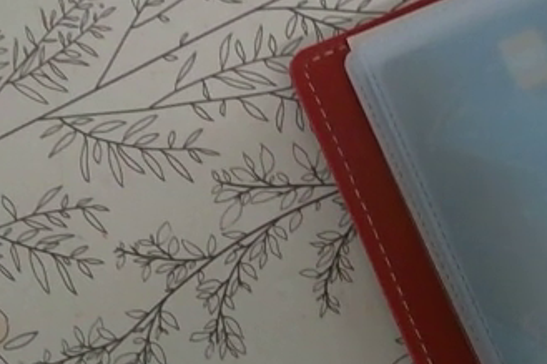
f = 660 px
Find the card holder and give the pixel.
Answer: <363, 177>
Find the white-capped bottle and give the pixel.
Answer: I can't answer that: there isn't a white-capped bottle in the photo.
